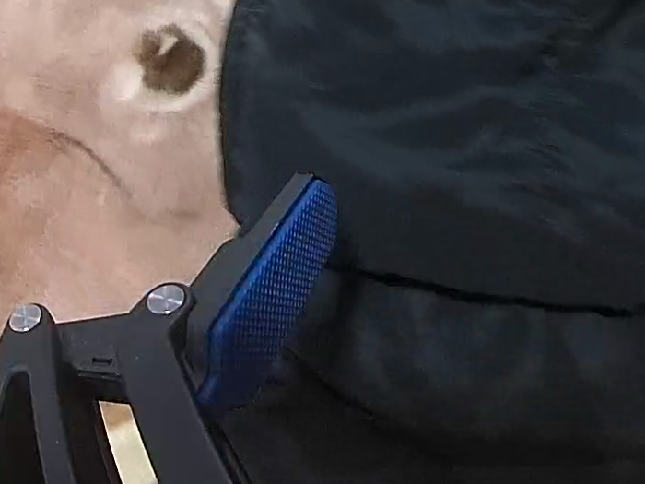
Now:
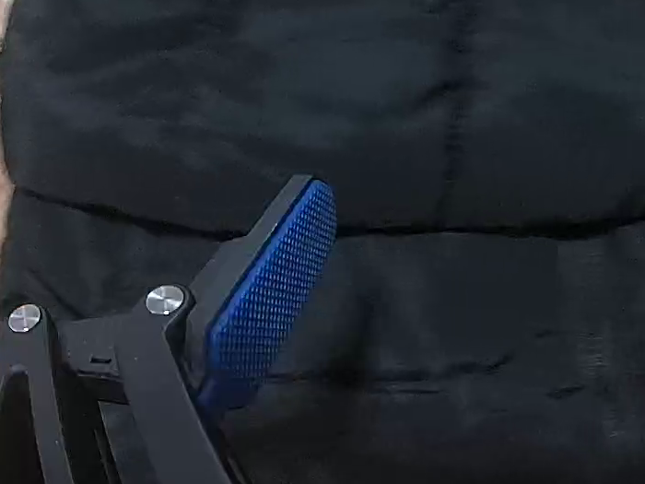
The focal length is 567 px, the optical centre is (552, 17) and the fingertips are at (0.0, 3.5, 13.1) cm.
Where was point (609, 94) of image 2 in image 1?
out of view
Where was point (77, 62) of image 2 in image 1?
[380, 95]
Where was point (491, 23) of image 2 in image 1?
out of view
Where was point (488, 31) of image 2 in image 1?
out of view
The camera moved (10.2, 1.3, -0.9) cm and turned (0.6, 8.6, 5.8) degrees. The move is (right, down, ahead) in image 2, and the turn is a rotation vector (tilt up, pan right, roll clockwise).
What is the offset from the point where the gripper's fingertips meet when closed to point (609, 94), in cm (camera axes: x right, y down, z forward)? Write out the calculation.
Match in image 1: out of view, so can't triangulate
Depth ≈ 20.9 cm
Right of the camera = (x − centre x) × depth / focal length = (609 − 552) × 20.9 / 567 = 2.1 cm
Down from the camera = (y − centre y) × depth / focal length = (94 − 17) × 20.9 / 567 = 2.8 cm
Offset = (right, down, depth) − fingertips = (2.1, 2.8, 20.9) − (0.0, 3.5, 13.1) = (2.1, -0.7, 7.8) cm
Would the fingertips close on that exact spot? no
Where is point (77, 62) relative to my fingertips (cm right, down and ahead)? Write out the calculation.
Match in image 1: (380, 95)
Lens distortion: too large to triangulate
Depth ≈ 16.0 cm
Right of the camera ≈ -18.2 cm
Down from the camera ≈ 1.7 cm
Offset = (right, down, depth) − fingertips = (-18.2, 1.7, 16.0) − (0.0, 3.5, 13.1) = (-18.2, -1.8, 2.9) cm
Would the fingertips close on that exact spot? no
